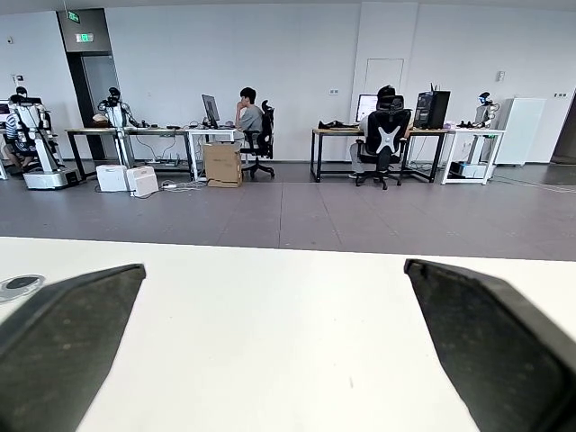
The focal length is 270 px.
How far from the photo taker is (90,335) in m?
0.071

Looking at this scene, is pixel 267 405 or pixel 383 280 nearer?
pixel 267 405

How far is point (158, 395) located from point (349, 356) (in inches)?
5.95

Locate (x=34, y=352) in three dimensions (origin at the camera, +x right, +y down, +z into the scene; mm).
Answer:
(-50, 23, 54)

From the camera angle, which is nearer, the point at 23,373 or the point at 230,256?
the point at 23,373

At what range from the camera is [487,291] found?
0.063 meters

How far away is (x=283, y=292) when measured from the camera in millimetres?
303

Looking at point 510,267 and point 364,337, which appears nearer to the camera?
point 364,337

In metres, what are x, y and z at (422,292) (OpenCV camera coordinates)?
(0.044, 0.018, 0.088)

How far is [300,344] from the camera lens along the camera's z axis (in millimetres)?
242

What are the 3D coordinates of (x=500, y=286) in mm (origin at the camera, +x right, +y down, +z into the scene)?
(50, 12, 64)

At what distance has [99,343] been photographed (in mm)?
74

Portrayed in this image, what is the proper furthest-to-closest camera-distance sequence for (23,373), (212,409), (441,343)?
(212,409)
(441,343)
(23,373)

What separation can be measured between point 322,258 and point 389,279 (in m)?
0.087

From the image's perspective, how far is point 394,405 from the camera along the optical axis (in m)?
0.195

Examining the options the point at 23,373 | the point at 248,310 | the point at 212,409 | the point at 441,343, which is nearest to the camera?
the point at 23,373

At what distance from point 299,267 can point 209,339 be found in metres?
0.144

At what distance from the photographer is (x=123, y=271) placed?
87mm

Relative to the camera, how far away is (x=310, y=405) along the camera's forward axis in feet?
0.636

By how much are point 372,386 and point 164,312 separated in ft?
0.664

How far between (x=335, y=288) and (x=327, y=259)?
6.1 cm

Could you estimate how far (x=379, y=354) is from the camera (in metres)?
0.235
